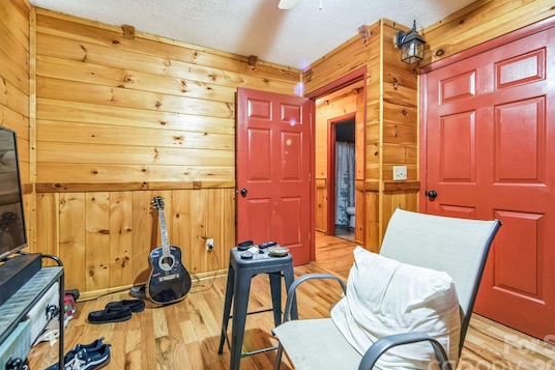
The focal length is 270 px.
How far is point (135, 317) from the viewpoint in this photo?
213 centimetres

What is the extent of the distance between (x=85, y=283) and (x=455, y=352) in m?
2.74

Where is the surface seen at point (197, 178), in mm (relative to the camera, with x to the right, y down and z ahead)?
(-841, -71, 2841)

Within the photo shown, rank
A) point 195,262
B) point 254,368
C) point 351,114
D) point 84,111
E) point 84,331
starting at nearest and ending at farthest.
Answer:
point 254,368 < point 84,331 < point 84,111 < point 195,262 < point 351,114

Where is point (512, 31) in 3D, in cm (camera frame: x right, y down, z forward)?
(166, -109, 187)

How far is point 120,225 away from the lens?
99.6 inches

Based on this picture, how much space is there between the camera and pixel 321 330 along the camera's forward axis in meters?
1.24

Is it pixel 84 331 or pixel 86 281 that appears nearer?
pixel 84 331

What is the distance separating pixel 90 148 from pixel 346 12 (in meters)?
2.49

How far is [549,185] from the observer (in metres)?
1.78

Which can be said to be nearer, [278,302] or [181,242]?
[278,302]

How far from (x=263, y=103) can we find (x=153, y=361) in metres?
2.46

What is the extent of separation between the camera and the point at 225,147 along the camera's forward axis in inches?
117

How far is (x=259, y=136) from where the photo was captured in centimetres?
302

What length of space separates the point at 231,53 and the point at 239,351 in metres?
2.78

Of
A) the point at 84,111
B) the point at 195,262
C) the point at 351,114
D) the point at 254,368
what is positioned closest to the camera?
the point at 254,368

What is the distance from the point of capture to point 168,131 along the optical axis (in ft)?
8.81

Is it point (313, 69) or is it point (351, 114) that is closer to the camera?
point (313, 69)

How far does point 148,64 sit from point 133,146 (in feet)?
2.64

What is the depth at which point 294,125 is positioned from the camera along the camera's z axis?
3.22 m

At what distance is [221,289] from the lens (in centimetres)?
265

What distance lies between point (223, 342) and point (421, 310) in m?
1.23

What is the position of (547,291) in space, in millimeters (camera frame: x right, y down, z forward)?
(1784, 701, 1813)
